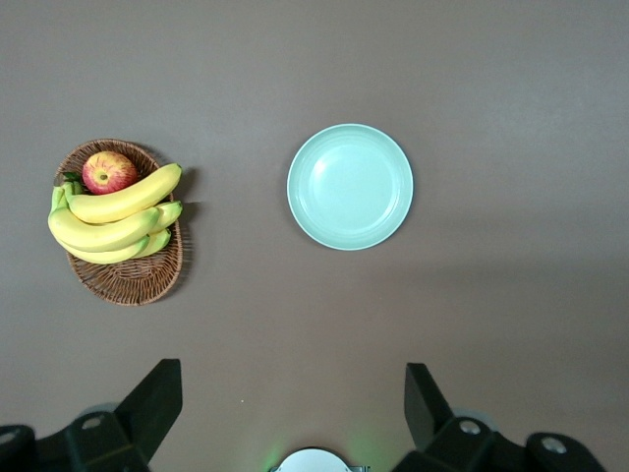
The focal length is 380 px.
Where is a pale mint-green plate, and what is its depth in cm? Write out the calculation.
Pixel: (351, 188)
Edges: (287, 187), (413, 187)
Size in the image = 413 - 287 = 126 px
Real size ≈ 19.9 cm
Distance from the camera = focal length * real size / size in the image = 380 * 19.9 / 126 = 60.0 cm
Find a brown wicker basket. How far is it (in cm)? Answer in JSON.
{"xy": [129, 280], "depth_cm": 67.1}
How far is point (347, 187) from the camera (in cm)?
62.2
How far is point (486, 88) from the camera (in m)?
0.59
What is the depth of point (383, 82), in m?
0.59
